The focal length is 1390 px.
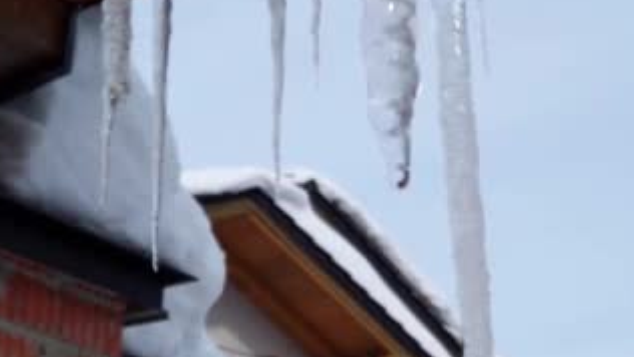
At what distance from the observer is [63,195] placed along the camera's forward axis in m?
2.10

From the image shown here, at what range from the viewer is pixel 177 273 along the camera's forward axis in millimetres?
2255

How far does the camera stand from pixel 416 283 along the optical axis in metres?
8.25

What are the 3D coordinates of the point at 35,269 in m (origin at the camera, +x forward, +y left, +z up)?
(2.03, 0.41, -0.13)

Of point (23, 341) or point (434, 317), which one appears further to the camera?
point (434, 317)

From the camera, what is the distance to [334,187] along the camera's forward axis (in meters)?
8.06

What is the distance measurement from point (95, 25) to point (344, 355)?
19.2 feet

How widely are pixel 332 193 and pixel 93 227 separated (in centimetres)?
588

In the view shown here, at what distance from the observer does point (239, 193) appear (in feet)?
22.3

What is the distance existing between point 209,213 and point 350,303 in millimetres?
1096

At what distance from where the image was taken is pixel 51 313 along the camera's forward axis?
6.68ft

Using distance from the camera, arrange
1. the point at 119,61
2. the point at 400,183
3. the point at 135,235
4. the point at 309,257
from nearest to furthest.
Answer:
1. the point at 400,183
2. the point at 119,61
3. the point at 135,235
4. the point at 309,257

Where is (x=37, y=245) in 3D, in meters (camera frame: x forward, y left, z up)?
(2.02, 0.40, -0.10)

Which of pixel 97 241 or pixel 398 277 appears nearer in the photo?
pixel 97 241

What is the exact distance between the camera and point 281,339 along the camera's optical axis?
304 inches

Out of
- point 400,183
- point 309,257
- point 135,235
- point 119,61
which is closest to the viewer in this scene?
point 400,183

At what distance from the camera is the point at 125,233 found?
85.2 inches

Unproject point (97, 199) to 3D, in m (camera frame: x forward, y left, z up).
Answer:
(2.16, 0.34, -0.03)

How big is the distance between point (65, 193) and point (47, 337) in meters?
0.23

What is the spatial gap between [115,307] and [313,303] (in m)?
5.43

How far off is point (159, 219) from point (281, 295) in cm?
528

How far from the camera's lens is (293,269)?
724 centimetres
